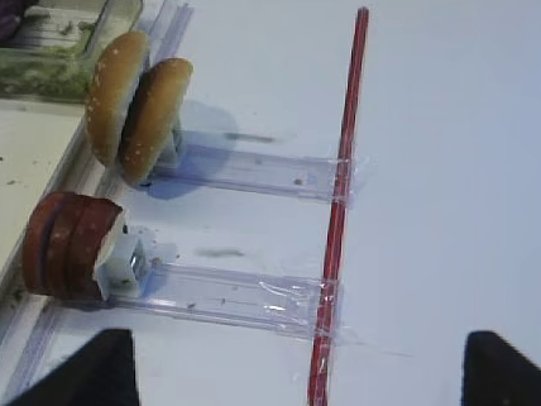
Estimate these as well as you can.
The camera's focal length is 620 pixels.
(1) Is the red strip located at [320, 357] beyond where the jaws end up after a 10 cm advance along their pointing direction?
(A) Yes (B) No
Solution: A
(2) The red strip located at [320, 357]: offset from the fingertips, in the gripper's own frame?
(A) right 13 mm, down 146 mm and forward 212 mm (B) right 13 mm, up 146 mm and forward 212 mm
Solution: A
